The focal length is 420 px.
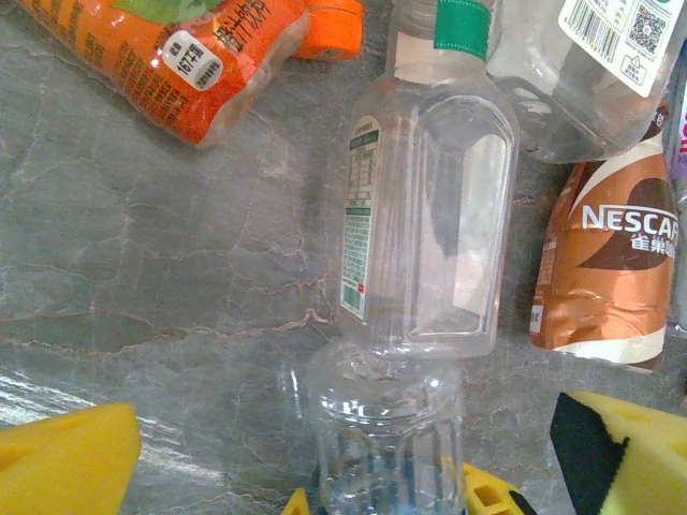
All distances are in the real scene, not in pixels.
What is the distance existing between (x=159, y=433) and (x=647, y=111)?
0.254 metres

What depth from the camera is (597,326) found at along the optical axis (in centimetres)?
19.2

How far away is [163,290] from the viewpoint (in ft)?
0.563

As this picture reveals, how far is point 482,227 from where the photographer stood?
0.506ft

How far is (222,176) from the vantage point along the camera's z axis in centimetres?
17.4

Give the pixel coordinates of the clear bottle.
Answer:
(386, 418)

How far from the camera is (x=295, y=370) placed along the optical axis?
0.197 metres

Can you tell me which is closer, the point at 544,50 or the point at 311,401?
the point at 544,50

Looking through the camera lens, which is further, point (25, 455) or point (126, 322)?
point (126, 322)

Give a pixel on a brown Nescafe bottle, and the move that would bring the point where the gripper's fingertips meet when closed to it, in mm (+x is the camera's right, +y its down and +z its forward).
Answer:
[613,258], offset (127, -35, 101)

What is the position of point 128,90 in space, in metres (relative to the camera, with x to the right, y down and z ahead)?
(-0.062, -0.050, 0.124)

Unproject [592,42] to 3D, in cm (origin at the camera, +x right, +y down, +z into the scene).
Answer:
(10.3, -8.8, 17.0)

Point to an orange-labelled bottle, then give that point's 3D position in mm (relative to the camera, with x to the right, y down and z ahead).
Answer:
(161, 54), at (-47, -54, 111)

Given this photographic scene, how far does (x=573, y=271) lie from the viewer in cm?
20.4

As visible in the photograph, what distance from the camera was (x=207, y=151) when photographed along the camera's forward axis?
0.171 meters

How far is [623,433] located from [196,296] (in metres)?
0.152

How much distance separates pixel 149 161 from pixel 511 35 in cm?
15.0

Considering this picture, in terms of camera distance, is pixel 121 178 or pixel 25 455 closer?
pixel 25 455

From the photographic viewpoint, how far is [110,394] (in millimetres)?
169

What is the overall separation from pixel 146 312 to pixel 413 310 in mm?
107
